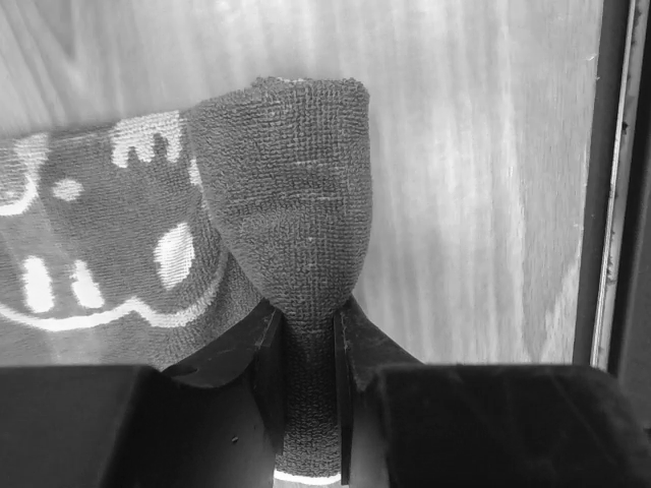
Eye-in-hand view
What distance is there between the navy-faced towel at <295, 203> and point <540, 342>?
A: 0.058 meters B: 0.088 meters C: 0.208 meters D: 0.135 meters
D
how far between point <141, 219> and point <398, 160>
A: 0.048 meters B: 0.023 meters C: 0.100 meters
C
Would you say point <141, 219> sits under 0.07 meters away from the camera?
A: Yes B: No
B
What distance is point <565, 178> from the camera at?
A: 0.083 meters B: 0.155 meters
B
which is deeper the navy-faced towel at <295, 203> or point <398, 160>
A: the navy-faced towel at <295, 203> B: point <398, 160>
B
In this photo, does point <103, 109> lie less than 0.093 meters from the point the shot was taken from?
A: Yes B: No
B
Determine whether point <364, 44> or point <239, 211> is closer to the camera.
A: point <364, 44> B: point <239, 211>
B
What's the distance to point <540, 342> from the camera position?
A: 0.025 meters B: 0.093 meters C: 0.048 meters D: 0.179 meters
D
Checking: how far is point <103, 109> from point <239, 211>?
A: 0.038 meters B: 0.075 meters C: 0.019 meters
B
